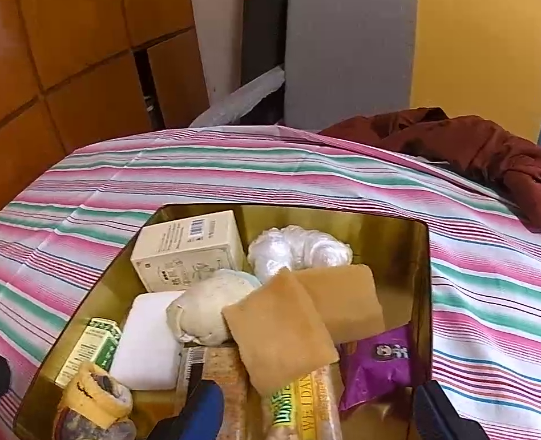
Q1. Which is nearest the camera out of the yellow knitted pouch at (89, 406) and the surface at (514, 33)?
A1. The yellow knitted pouch at (89, 406).

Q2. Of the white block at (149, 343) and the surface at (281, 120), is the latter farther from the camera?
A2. Yep.

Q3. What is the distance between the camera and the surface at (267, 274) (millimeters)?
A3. 288 mm.

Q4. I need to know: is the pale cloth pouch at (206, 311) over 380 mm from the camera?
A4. Nope.

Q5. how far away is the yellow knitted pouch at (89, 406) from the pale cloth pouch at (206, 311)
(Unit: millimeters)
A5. 110 mm.

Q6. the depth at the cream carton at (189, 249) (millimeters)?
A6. 306 mm.

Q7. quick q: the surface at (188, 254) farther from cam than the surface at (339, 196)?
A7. Nope.

